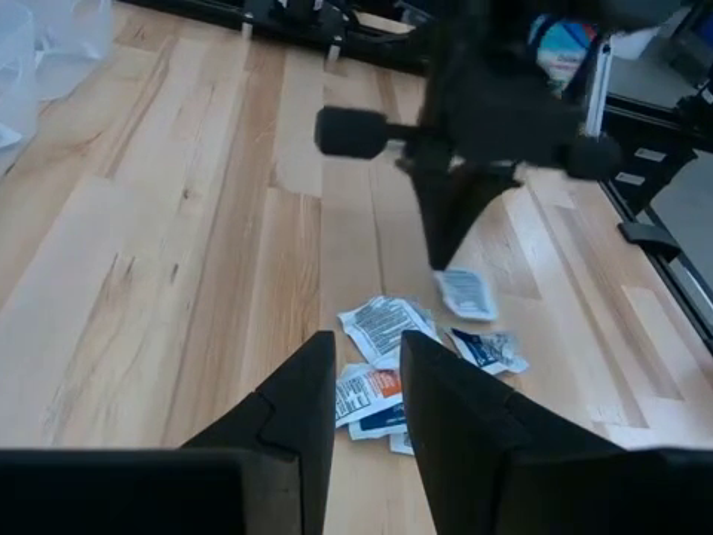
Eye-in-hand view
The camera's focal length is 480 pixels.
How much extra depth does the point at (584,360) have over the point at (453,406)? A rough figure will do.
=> about 0.27 m
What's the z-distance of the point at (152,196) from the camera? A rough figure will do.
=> about 0.34 m
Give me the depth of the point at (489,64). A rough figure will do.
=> about 0.26 m
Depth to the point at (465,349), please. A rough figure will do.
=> about 0.32 m
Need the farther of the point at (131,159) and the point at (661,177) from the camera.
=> the point at (661,177)
